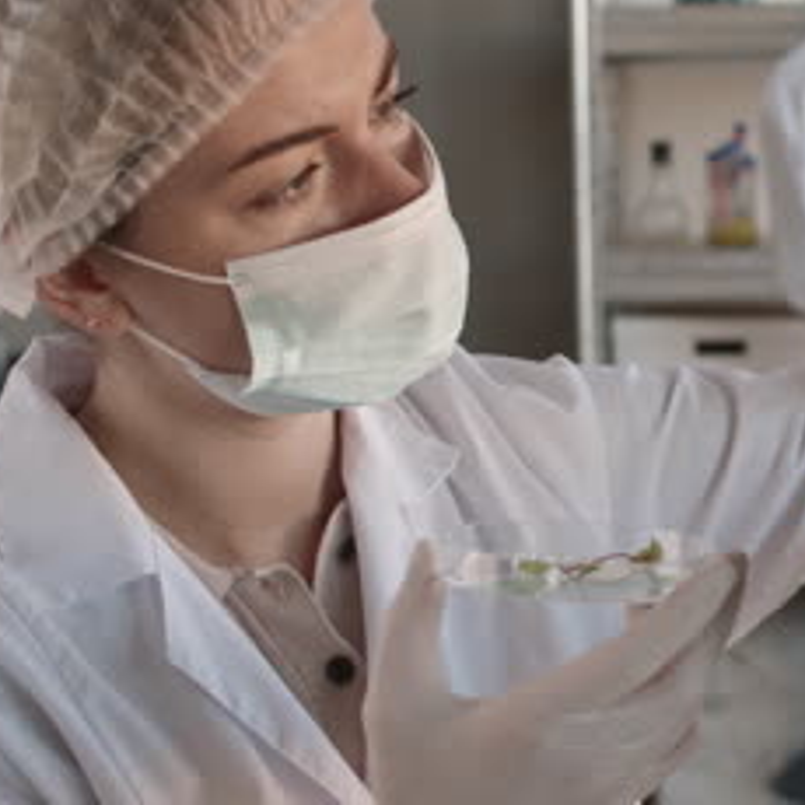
(1) What depth would a depth sensor at the camera report for the white surgical face mask? Answer in metres. A rough figure will do. Return JSON.
Solution: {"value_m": 1.2}
